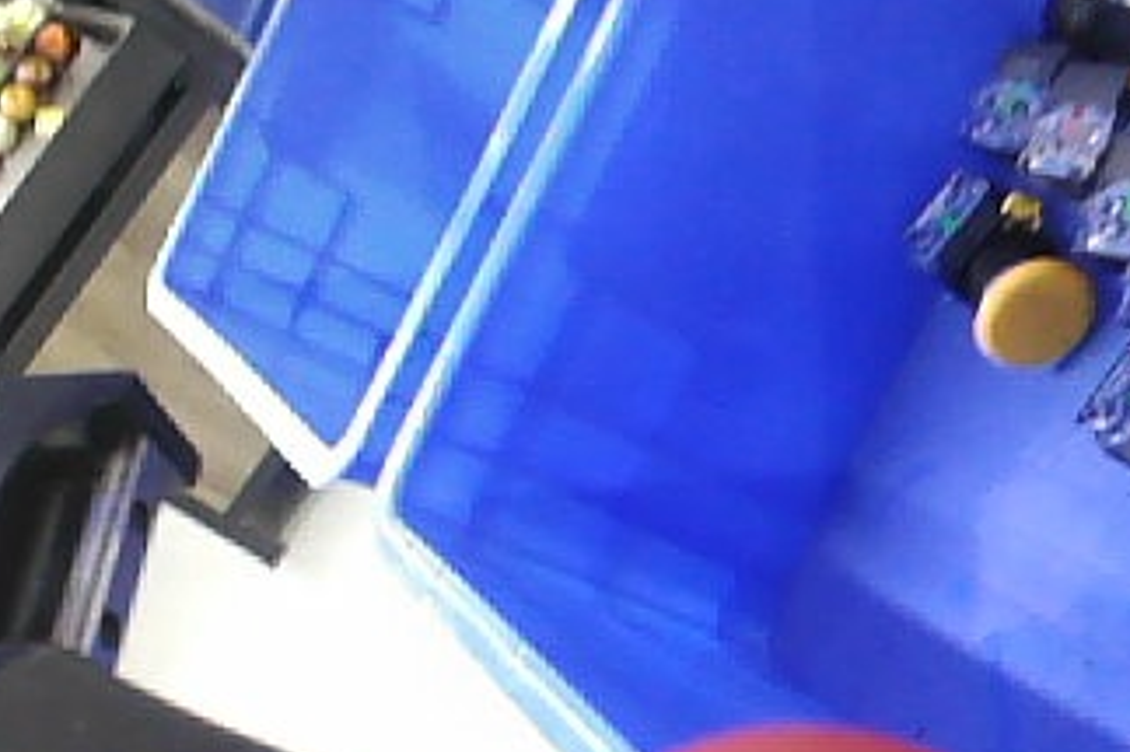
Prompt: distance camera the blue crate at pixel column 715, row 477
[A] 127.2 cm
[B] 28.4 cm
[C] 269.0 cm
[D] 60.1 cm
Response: [D]

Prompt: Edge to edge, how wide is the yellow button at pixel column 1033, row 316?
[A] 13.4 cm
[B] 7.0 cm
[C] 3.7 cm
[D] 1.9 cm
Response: [C]

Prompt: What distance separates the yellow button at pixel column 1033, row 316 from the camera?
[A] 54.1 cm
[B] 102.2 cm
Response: [A]

